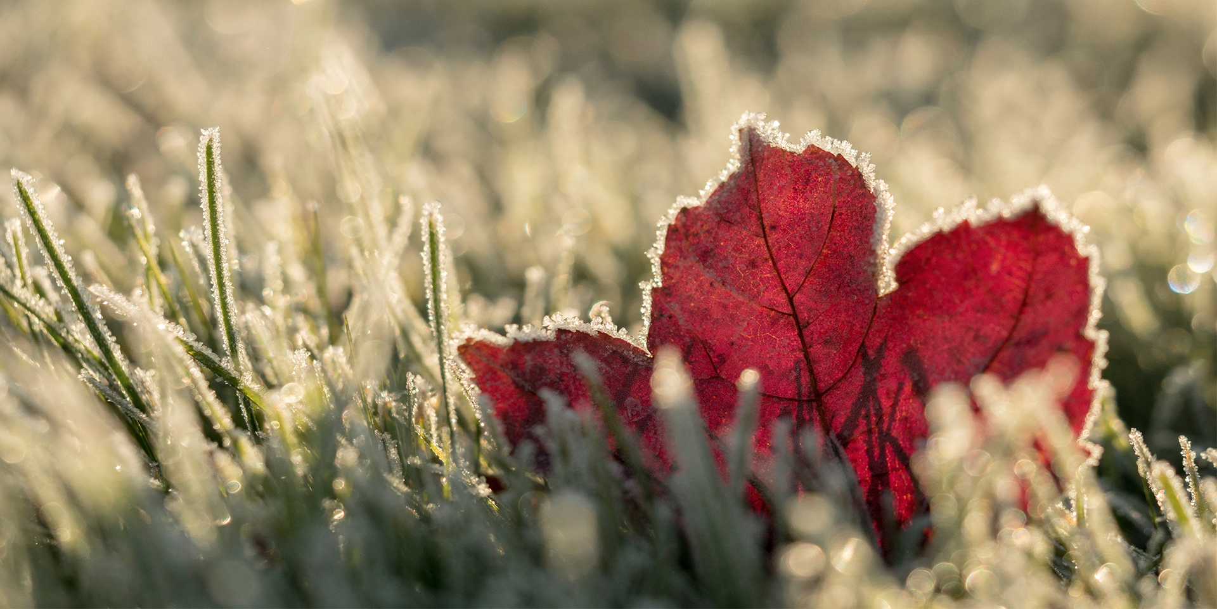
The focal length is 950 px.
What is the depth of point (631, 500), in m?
0.082
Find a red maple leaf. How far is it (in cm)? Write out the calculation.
Pixel: (824, 309)
Edge pixels: (459, 349), (1096, 280)
Size in pixels = sqrt((1096 - 459)**2 + (349 - 280)**2) = 641 px
True size ~ 5.6 cm
Distance from the camera = focal length * true size / size in pixels = 950 * 5.6 / 641 = 8.3 cm
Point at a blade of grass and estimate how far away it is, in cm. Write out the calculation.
Pixel: (220, 259)
Edge pixels: (203, 129), (247, 429)
Size in pixels = sqrt((247 - 203)**2 + (429 - 129)**2) = 303 px
True size ~ 2.7 cm
Distance from the camera = focal length * true size / size in pixels = 950 * 2.7 / 303 = 8.5 cm
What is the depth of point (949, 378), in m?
0.082
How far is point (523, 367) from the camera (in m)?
0.083
